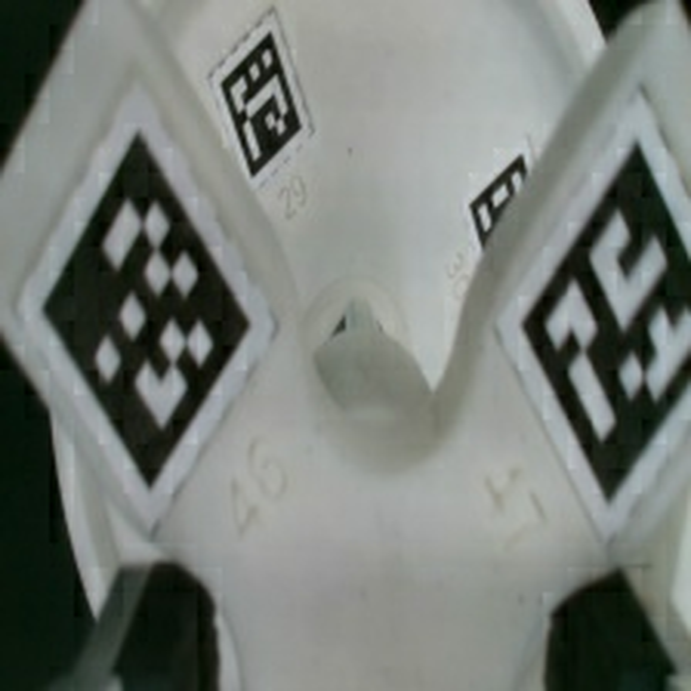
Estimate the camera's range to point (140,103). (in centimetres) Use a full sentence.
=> Relative to the camera, point (140,103) sits at a depth of 6.3 centimetres.
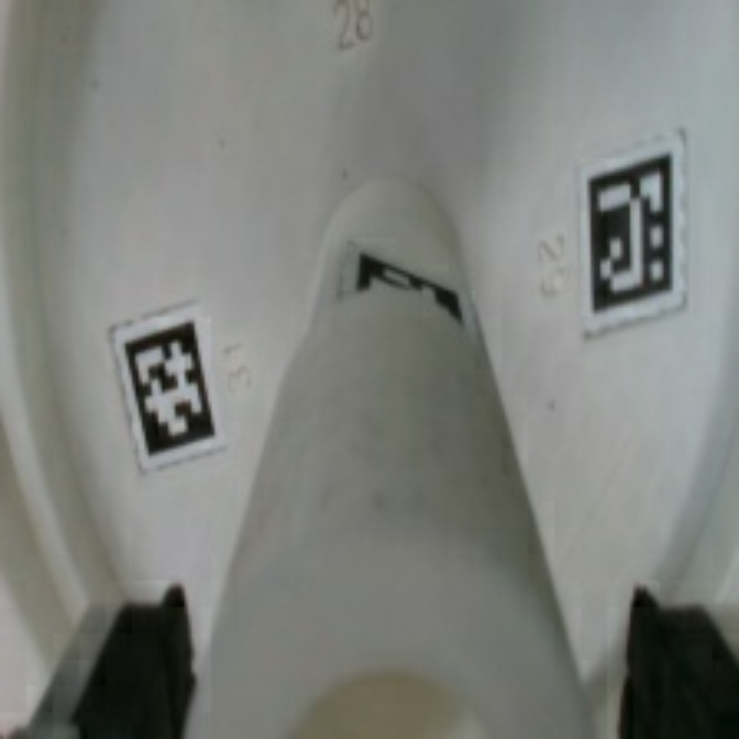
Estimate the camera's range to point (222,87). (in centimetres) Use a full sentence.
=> Relative to the camera, point (222,87) sits at a depth of 13.0 centimetres.
